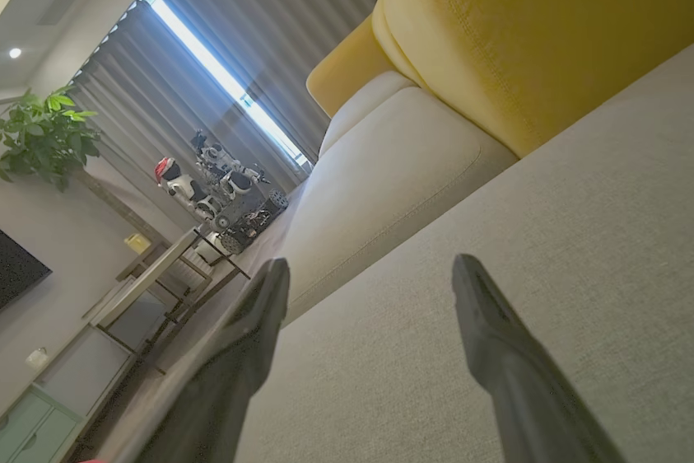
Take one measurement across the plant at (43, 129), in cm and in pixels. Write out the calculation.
Actual span ≈ 62.8 cm
Edge pixels: (41, 99), (47, 181)
Span in the image = √((47 - 41)² + (181 - 99)²) = 82 px
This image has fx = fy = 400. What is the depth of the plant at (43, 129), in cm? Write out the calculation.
Distance from the camera = focal length × actual span / span in the image = 400 × 62.8 / 82 = 306.3 cm
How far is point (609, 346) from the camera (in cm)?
21.3
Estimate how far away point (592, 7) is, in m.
0.491
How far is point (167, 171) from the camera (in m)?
3.718
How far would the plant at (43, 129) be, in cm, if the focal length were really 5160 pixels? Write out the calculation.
Distance from the camera = focal length × actual span / span in the image = 5160 × 62.8 / 82 = 3951.8 cm
